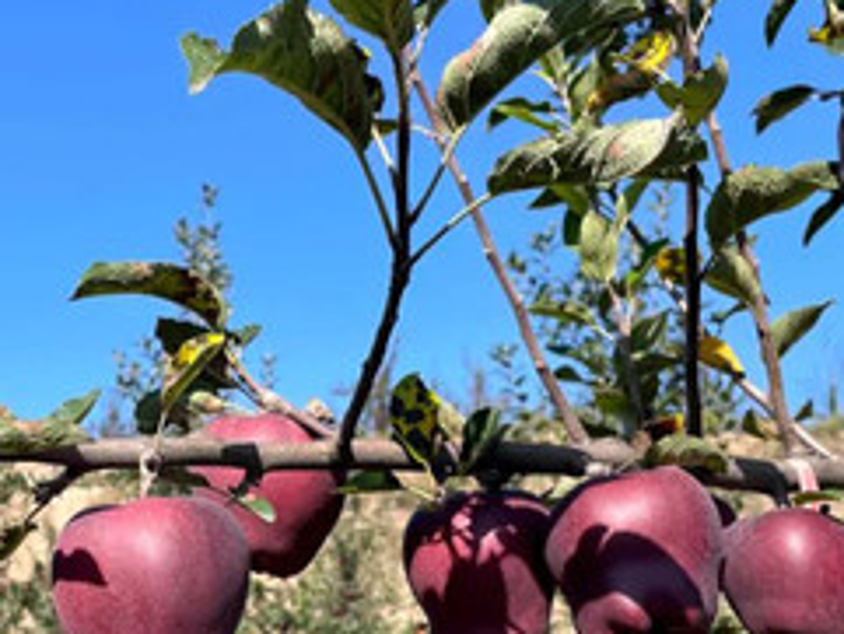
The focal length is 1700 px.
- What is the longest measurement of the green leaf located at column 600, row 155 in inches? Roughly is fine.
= 3
